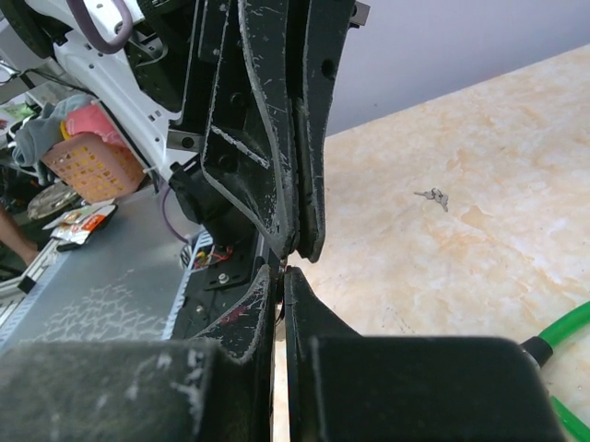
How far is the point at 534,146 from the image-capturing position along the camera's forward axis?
455 millimetres

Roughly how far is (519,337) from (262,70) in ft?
0.976

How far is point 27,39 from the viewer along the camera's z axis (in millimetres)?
413

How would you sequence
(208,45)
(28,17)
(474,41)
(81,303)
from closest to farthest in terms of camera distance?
(208,45) → (28,17) → (81,303) → (474,41)

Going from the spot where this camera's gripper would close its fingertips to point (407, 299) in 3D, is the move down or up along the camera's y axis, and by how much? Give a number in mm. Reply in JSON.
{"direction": "down", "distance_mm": 57}

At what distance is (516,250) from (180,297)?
0.416 meters

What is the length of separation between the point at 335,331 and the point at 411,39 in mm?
703

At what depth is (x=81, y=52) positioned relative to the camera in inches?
16.03

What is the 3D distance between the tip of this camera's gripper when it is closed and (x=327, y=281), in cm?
28.5

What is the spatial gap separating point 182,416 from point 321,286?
402 mm

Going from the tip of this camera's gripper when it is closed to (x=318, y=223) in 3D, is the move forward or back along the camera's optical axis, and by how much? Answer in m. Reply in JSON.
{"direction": "back", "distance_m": 0.020}

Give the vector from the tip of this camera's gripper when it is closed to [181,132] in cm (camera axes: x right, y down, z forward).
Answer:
(-5.3, -6.6, 3.0)

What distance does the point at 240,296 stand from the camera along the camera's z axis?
1.512ft

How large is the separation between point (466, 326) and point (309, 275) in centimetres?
18.6

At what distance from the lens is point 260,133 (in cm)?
15.5

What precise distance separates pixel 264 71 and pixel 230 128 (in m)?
0.040

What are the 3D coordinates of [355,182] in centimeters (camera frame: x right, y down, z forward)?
(9.2, -6.3, 55.3)

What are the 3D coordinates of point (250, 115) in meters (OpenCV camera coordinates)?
(-0.020, -0.050, 0.165)

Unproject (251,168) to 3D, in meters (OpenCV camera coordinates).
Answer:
(-0.019, -0.024, 0.160)

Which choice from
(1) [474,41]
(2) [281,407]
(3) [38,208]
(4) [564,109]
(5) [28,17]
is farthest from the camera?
(3) [38,208]

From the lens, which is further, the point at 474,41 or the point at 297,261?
the point at 474,41

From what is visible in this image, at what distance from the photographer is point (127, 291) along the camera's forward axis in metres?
0.564

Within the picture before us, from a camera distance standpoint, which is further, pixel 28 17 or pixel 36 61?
pixel 36 61

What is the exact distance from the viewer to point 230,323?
0.285 ft

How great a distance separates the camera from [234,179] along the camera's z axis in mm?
173

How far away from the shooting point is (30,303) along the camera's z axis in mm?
657
